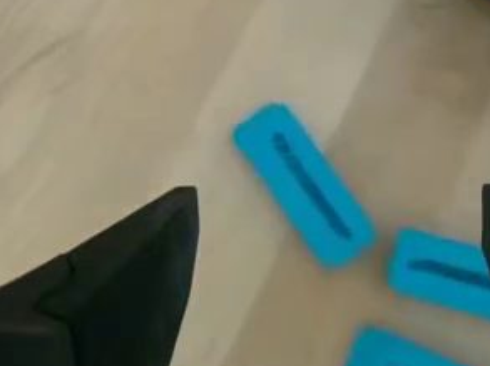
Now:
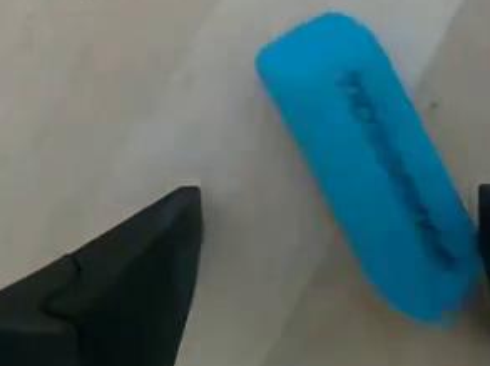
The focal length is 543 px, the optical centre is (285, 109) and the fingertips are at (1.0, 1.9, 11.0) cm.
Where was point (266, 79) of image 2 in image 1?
[238, 144]
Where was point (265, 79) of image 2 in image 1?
[237, 144]
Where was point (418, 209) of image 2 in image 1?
[328, 209]
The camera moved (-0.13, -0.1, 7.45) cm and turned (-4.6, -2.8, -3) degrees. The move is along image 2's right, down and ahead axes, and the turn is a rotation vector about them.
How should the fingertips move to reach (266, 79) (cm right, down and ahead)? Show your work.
Same point in image 1: (238, 144)
Lens distortion: too large to triangulate
Depth by eye ≈ 10.3 cm
Right of the camera = (x - centre x) × depth / focal length = (266 - 285) × 10.3 / 543 = -0.4 cm
Down from the camera = (y - centre y) × depth / focal length = (79 - 109) × 10.3 / 543 = -0.6 cm
Offset = (right, down, depth) - fingertips = (-0.4, -0.6, 10.3) - (1.0, 1.9, 11.0) = (-1.4, -2.5, -0.7) cm
Between the fingers? no
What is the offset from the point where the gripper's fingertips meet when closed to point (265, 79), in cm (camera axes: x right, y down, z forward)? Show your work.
Same point in image 1: (237, 144)
Lens distortion: too large to triangulate
Depth by eye ≈ 10.3 cm
Right of the camera = (x - centre x) × depth / focal length = (265 - 285) × 10.3 / 543 = -0.4 cm
Down from the camera = (y - centre y) × depth / focal length = (79 - 109) × 10.3 / 543 = -0.6 cm
Offset = (right, down, depth) - fingertips = (-0.4, -0.6, 10.3) - (1.0, 1.9, 11.0) = (-1.4, -2.5, -0.7) cm
Between the fingers? no
